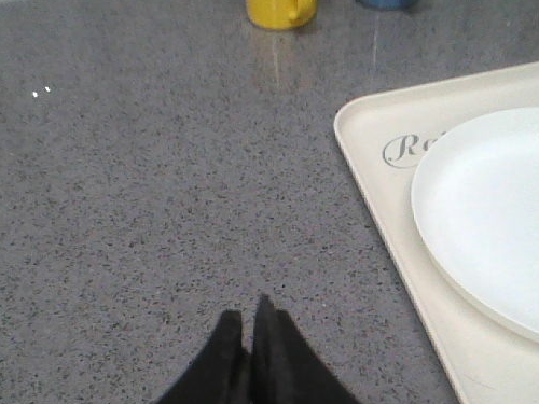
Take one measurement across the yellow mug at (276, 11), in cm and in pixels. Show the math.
Physical span ≈ 6.5 cm
Endpoints: (247, 11), (315, 11)
Span in pixels = 315 − 247 = 68 px
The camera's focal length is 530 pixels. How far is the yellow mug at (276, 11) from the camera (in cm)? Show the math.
Distance from the camera = focal length × physical span / span in pixels = 530 × 6.5 / 68 = 50.7 cm
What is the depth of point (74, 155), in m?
0.403
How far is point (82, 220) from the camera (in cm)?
35.6
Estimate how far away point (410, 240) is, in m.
0.320
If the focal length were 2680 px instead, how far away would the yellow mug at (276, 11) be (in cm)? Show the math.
Distance from the camera = focal length × physical span / span in pixels = 2680 × 6.5 / 68 = 256.2 cm
